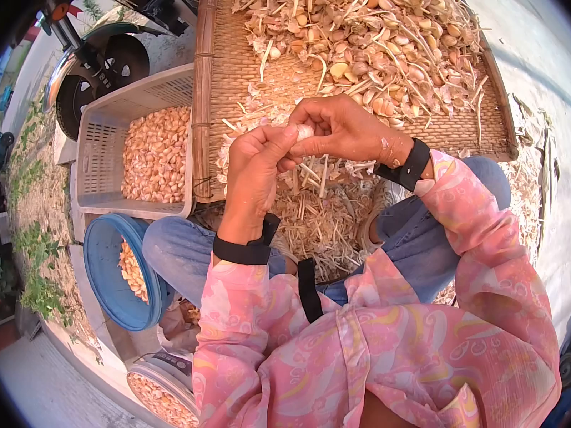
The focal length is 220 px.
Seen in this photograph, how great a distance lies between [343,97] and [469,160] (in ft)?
0.773

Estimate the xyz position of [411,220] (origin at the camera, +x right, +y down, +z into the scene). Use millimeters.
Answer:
(218, 10, 334)

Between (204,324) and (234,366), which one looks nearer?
(234,366)

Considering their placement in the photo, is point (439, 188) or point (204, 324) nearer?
point (439, 188)

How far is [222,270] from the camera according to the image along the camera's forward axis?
23.5 cm

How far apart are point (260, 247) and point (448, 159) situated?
25.1 centimetres

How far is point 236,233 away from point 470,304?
1.042ft

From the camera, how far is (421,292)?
29.2 cm

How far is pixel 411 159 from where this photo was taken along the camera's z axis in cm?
20.2

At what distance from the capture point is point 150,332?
105.7cm

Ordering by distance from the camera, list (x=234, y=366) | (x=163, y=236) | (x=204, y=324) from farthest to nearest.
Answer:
(x=163, y=236) → (x=204, y=324) → (x=234, y=366)

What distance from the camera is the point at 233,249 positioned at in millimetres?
238

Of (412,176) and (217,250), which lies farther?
(217,250)

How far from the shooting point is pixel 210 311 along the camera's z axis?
245mm

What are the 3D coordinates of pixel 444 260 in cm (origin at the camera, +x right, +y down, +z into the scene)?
(24.7, 7.1, 27.1)

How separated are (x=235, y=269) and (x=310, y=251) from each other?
0.450 metres

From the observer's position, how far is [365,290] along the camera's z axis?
30.2 centimetres

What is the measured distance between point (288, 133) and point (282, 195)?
45.6cm

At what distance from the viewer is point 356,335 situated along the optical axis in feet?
0.666

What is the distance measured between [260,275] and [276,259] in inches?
11.08

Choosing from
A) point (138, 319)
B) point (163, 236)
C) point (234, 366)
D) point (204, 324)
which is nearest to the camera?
point (234, 366)

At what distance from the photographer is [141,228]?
42.5cm

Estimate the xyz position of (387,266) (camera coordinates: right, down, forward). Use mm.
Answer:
(165, 86, 323)
